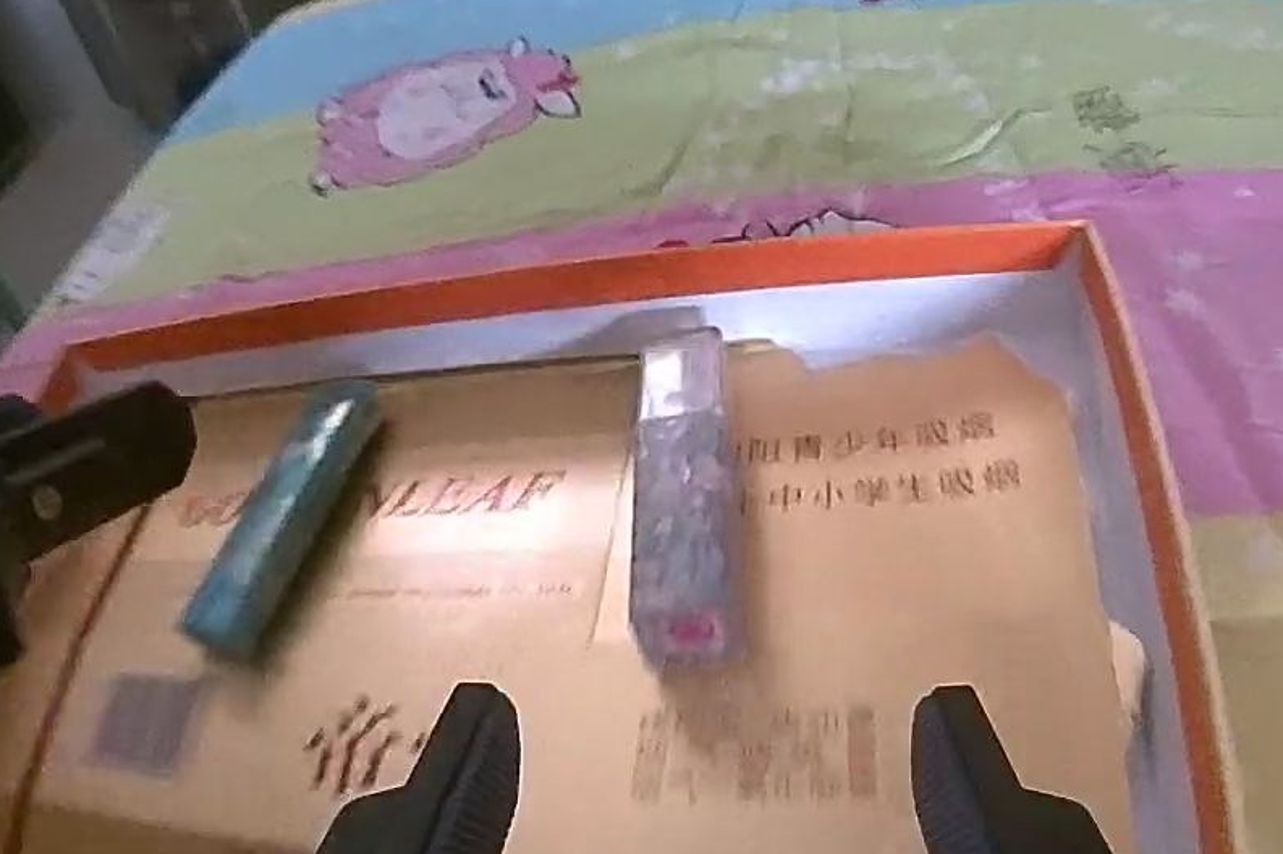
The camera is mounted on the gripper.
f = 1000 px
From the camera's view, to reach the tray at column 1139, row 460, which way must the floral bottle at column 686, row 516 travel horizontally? Right.
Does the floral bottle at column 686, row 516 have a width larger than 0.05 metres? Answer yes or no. No.
